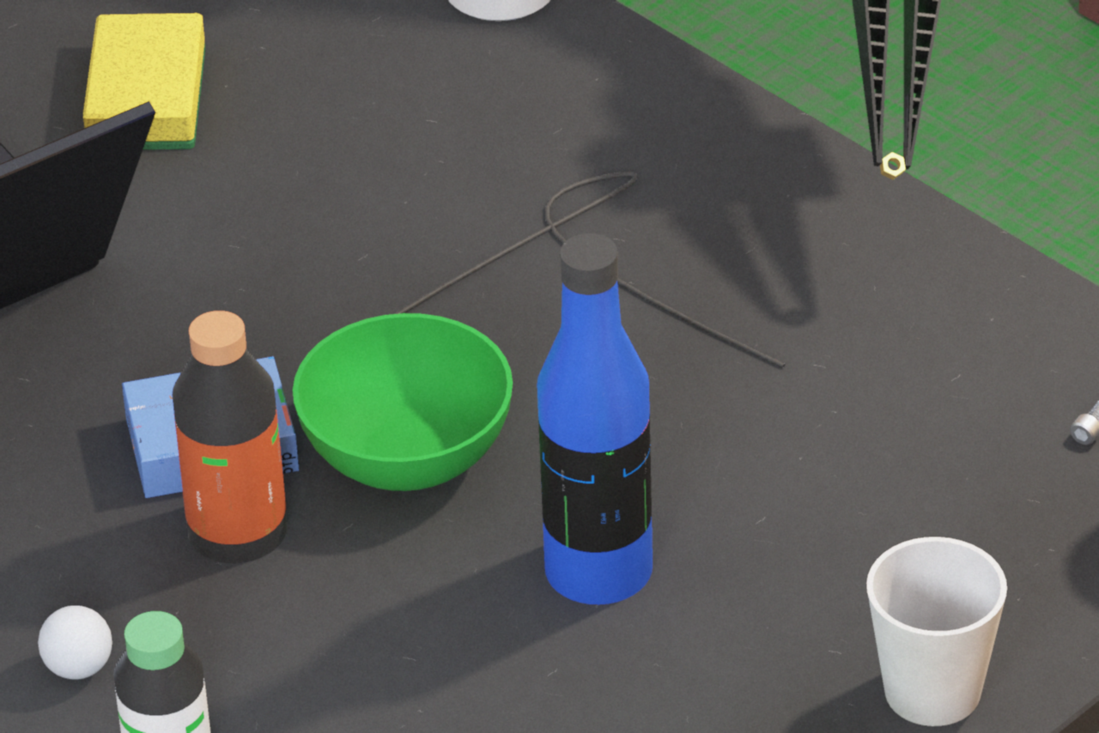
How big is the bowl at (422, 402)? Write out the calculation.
Actual span ≈ 12.2 cm
Opposite edges: (294, 402), (509, 402)
Span in the image = 509 − 294 = 215 px
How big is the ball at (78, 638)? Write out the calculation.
Actual span ≈ 3.9 cm
Opposite edges: (49, 668), (100, 616)
Span in the image = √((100 − 49)² + (668 − 616)²) = 73 px
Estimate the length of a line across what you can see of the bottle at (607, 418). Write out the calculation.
Actual span ≈ 5.9 cm
Opposite edges: (538, 420), (649, 417)
Span in the image = √((649 − 538)² + (420 − 417)²) = 111 px
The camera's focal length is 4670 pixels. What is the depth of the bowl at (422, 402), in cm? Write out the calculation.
Distance = focal length × actual span ÷ span in the image = 4670 × 12.2 ÷ 215 = 265.0 cm
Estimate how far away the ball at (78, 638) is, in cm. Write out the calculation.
Distance = focal length × actual span ÷ span in the image = 4670 × 3.9 ÷ 73 = 249.5 cm
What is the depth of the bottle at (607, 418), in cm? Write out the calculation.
Distance = focal length × actual span ÷ span in the image = 4670 × 5.9 ÷ 111 = 248.2 cm
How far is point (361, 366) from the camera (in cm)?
268.5
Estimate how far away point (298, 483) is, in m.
2.65
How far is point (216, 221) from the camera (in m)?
2.83
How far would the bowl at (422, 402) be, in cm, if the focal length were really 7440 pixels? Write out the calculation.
Distance = focal length × actual span ÷ span in the image = 7440 × 12.2 ÷ 215 = 422.2 cm
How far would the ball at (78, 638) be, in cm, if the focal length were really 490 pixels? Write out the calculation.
Distance = focal length × actual span ÷ span in the image = 490 × 3.9 ÷ 73 = 26.2 cm
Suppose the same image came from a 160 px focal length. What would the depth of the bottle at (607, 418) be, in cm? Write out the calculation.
Distance = focal length × actual span ÷ span in the image = 160 × 5.9 ÷ 111 = 8.5 cm
